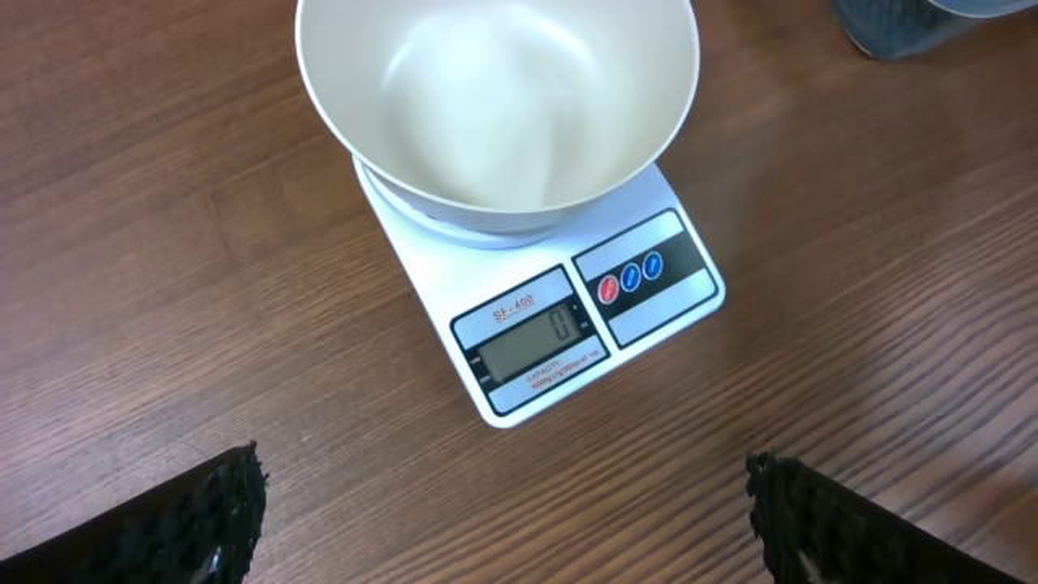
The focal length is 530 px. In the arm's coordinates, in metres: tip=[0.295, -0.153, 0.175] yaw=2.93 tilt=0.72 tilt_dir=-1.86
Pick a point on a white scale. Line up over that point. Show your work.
White scale: pixel (553, 307)
Going straight down, the gripper lands at: (491, 450)
Gap right in the image ≈ 0.030 m
Gap up in the image ≈ 0.072 m
Image right, in the arm's axes = (cos(yaw), sin(yaw)) = (cos(2.93), sin(2.93)) = (-0.978, 0.210)
Image up, in the arm's axes = (-sin(yaw), cos(yaw)) = (-0.210, -0.978)
Move = gap right × image right + gap up × image up = 0.030 × (-0.978, 0.210) + 0.072 × (-0.210, -0.978) = (-0.044, -0.064) m
Goal = tip + move = (0.295, -0.153) + (-0.044, -0.064) = (0.251, -0.217) m
Distance to move = √((-0.044)² + (-0.064)²) = 0.078 m
Lined up before the move (within 0.02 m)? 0.078 ≥ 0.02, so no
